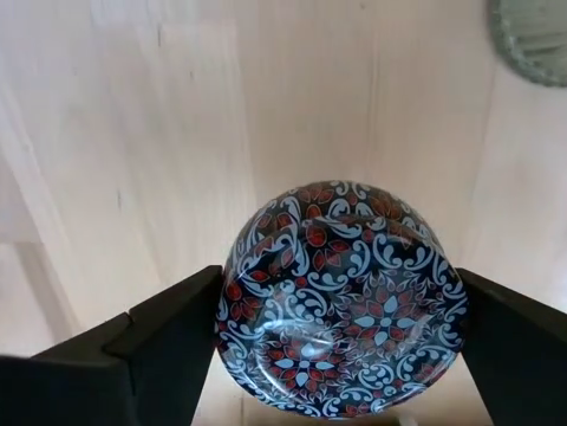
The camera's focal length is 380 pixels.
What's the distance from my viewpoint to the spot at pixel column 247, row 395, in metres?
The spot at pixel column 247, row 395 lies at roughly 0.222 meters from the camera.
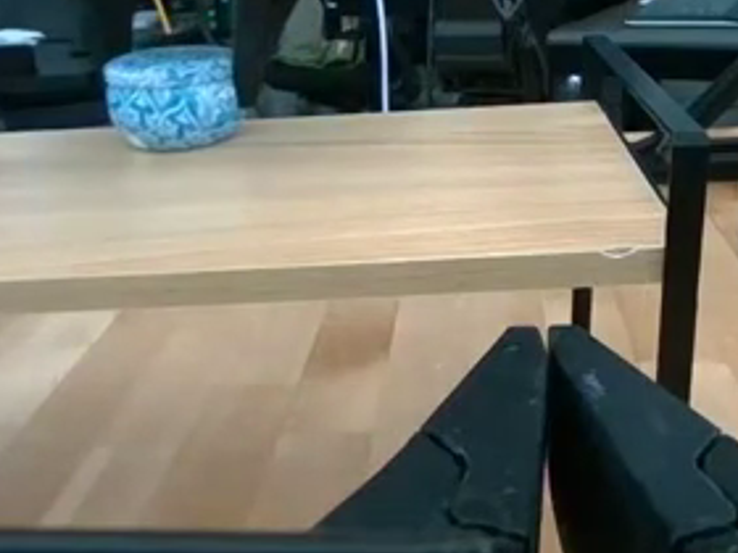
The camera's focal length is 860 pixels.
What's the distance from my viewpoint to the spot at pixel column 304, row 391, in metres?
The spot at pixel column 304, row 391 lies at roughly 0.477 meters from the camera.
